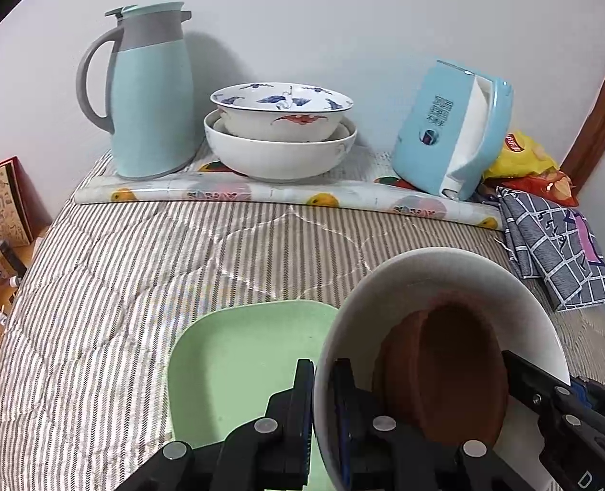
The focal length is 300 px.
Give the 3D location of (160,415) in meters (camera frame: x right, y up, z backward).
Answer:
(-0.109, -0.121, -0.173)

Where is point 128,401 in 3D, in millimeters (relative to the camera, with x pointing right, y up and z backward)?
(-138, -113, -174)

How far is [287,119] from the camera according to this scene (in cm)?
29.0

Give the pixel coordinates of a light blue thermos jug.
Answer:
(150, 89)

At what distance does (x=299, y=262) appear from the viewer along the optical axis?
0.29 meters

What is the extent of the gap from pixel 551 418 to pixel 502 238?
0.38m

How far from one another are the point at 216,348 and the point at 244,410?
48 millimetres

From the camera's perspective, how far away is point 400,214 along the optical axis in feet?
1.18

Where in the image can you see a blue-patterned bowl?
(281, 108)

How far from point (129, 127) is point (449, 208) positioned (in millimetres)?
422

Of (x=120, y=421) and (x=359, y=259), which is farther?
(x=359, y=259)

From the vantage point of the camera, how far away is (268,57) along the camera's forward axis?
383 millimetres

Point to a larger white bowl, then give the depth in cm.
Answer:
(279, 159), 30.3 cm

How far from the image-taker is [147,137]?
319 millimetres

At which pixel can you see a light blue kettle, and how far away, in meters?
(456, 128), 0.326 meters

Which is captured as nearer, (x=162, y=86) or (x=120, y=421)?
(x=120, y=421)

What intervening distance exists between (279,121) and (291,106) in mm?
154

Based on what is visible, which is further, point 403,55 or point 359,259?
point 403,55

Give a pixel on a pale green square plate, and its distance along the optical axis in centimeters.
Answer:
(241, 362), 19.8 centimeters

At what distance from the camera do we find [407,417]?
7.7 cm

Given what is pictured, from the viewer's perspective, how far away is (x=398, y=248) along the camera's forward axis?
322mm

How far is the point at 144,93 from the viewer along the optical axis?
0.28m
